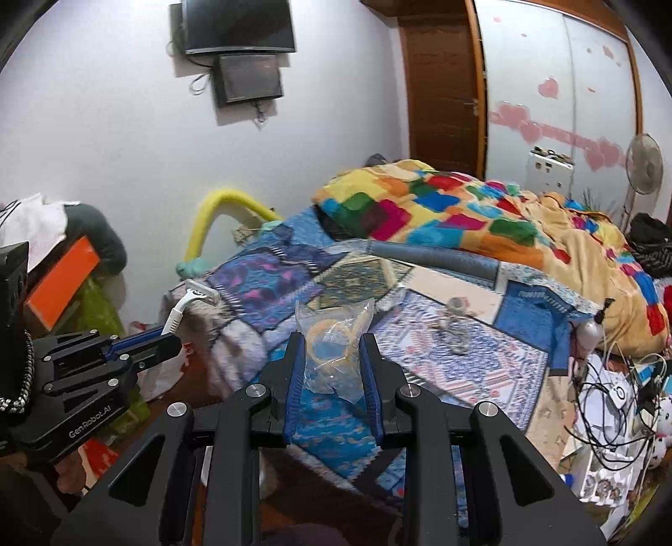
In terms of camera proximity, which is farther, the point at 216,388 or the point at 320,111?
the point at 320,111

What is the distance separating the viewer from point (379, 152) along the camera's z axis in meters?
2.370

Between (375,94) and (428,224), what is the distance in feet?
6.731

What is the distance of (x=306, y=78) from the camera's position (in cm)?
136.3

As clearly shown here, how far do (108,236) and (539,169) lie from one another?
93.38 inches

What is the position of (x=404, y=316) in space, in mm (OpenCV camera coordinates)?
(144, 72, 473)

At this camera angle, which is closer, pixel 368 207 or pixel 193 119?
pixel 368 207

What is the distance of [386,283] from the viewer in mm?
561

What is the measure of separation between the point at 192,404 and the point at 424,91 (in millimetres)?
3260

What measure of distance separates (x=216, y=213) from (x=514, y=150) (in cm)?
220.5

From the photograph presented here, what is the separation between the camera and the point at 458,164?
2.404 m

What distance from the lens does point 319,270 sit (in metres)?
0.627

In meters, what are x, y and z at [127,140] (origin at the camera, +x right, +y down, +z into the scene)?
(-0.850, -0.584, 0.735)

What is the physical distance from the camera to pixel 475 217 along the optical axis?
2.378ft

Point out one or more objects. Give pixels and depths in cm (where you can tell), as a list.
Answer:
- patchwork bedspread [483, 357]: 36.5 cm
- clear plastic bag [334, 336]

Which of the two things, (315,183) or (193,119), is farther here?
(315,183)

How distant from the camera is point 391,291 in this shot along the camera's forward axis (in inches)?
20.99

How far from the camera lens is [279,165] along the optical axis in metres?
1.479
